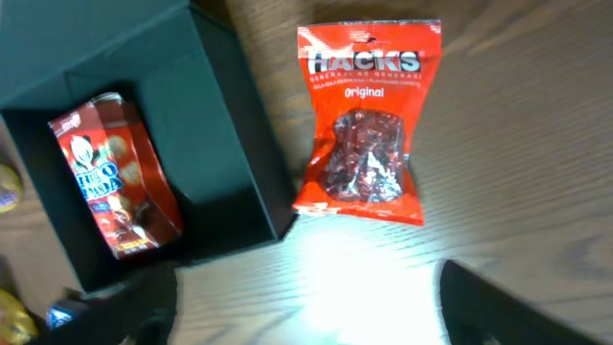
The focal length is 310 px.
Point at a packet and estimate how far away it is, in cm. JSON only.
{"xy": [369, 60], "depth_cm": 24.2}
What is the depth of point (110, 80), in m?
0.285
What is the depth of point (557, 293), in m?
0.274
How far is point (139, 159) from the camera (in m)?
0.295
